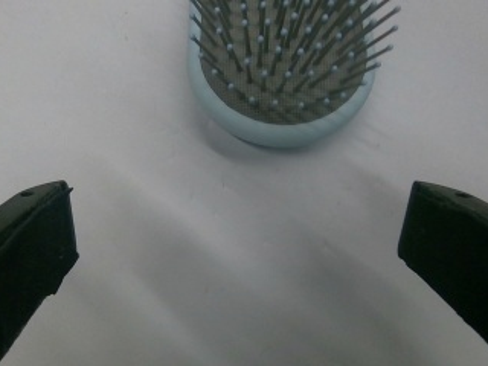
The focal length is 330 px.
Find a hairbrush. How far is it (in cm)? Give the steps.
Location: (284, 64)
Edge pixels: (189, 73), (374, 73)
Size in pixels = 374 - 189 = 185 px
True size: about 6.7 cm
Depth = focal length * true size / size in pixels = 330 * 6.7 / 185 = 12.0 cm
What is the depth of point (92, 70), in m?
0.146
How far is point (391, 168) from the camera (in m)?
0.126
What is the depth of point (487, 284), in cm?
6.6
